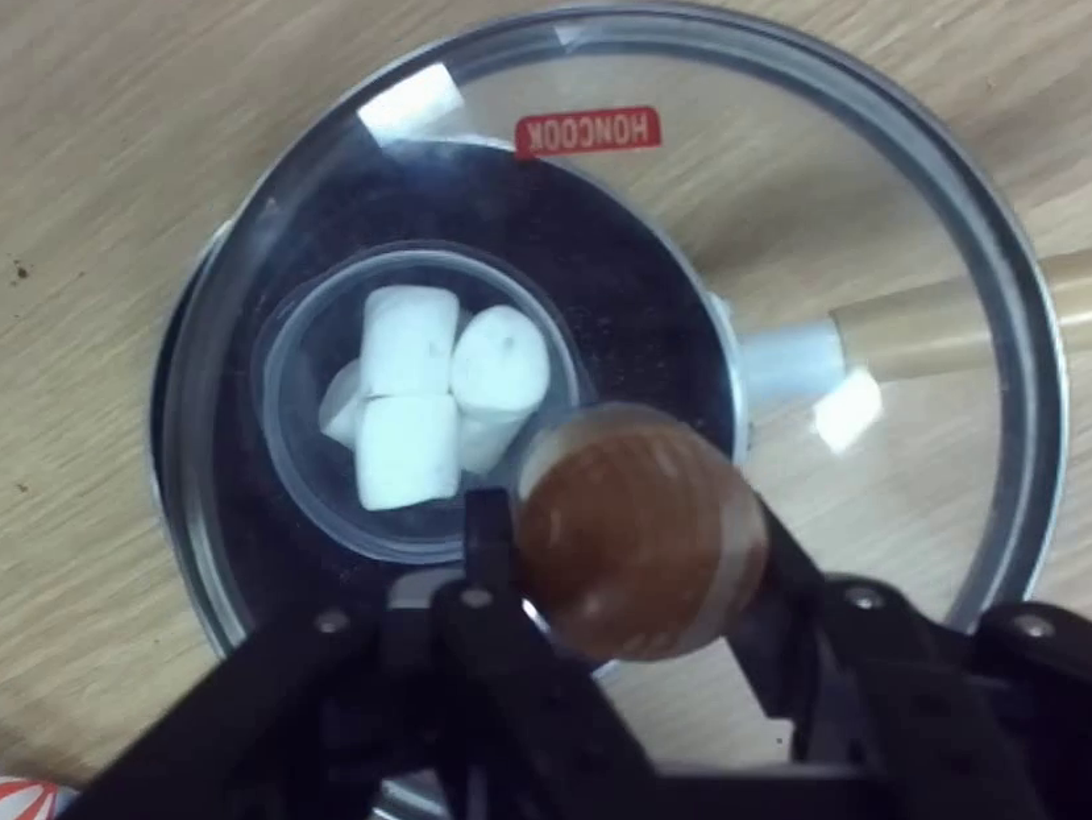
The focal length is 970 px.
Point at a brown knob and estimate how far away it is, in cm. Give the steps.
Position in the image: (640, 529)
Edge pixels: (515, 532), (765, 532)
Size in the image = 765 − 515 = 250 px
True size ≈ 3.8 cm
Distance from the camera = focal length × true size / size in the image = 970 × 3.8 / 250 = 14.7 cm
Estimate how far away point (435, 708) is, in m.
0.119
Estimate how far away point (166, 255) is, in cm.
33.9
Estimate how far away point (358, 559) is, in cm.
27.8
